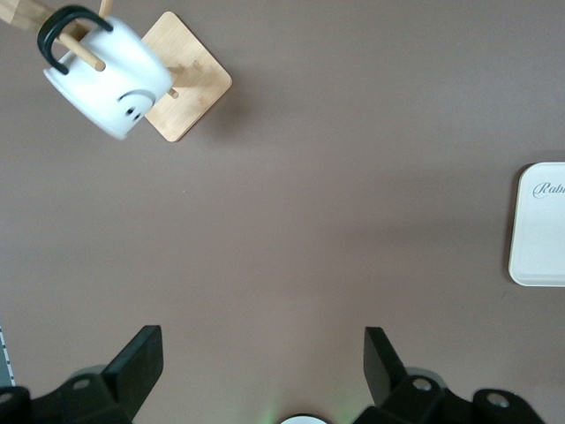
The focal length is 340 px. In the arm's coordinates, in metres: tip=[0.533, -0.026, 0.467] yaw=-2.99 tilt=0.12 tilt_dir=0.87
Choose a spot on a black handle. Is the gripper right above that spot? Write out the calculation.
Black handle: at (67, 13)
Going straight down, the gripper lands at: (303, 205)
Offset right in the image ~ -0.190 m
Offset up in the image ~ 0.216 m
Image right, in the arm's axes = (cos(yaw), sin(yaw)) = (cos(-2.99), sin(-2.99)) = (-0.989, -0.151)
Image up, in the arm's axes = (-sin(yaw), cos(yaw)) = (0.151, -0.989)
Move = offset right * image right + offset up * image up = -0.190 * (-0.989, -0.151) + 0.216 * (0.151, -0.989) = (0.221, -0.185) m
Goal = tip + move = (0.533, -0.026) + (0.221, -0.185) = (0.754, -0.211) m
Length of the move = sqrt(0.221**2 + (-0.185)**2) = 0.288 m
Lined up (within 0.02 m)? 0.288 >= 0.02, so no
